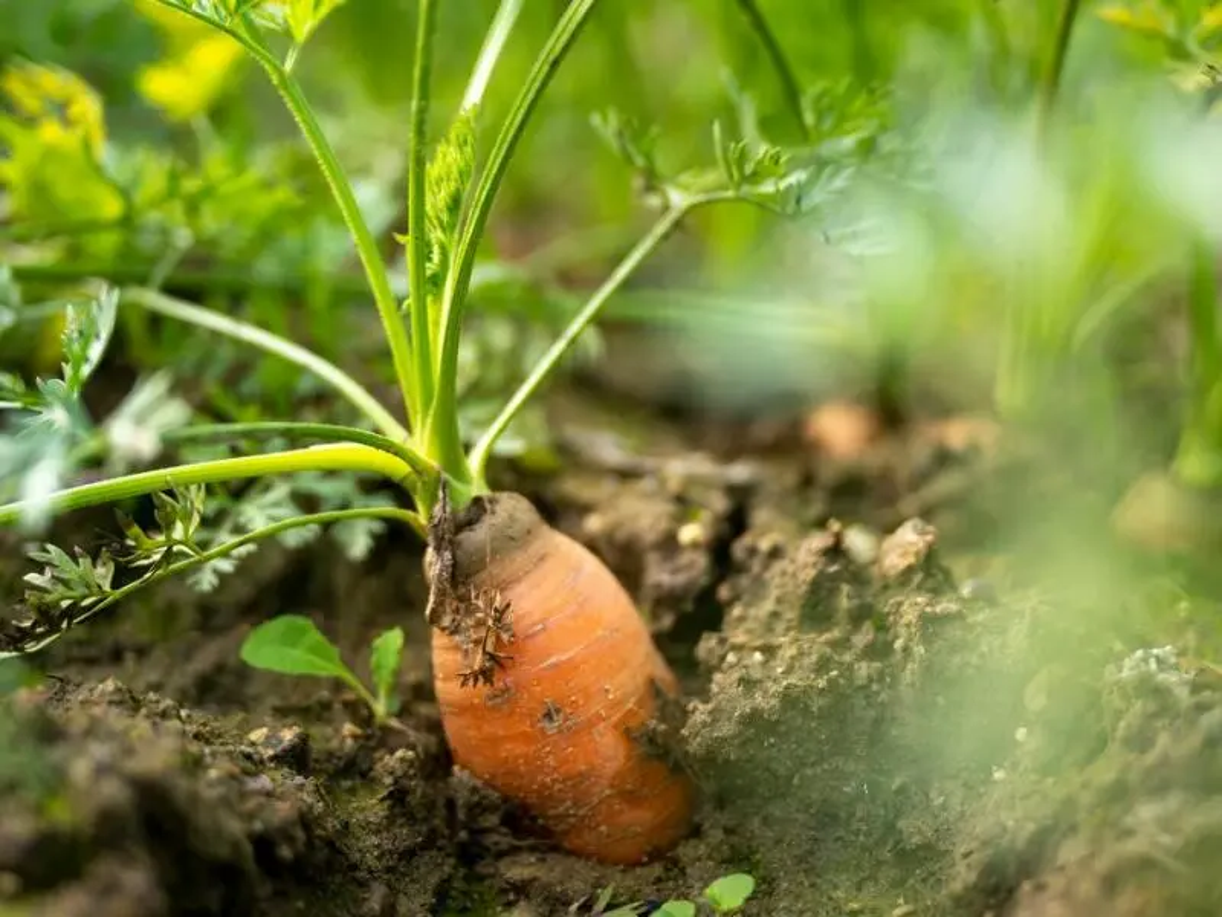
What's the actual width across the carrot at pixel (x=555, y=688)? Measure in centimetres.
3.8 cm
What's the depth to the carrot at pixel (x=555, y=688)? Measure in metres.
0.312 m
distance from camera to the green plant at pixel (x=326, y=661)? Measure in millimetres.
318 mm
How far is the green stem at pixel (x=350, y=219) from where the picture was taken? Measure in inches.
12.0 in
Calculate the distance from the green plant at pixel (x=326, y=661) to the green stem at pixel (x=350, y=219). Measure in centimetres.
7.4 cm
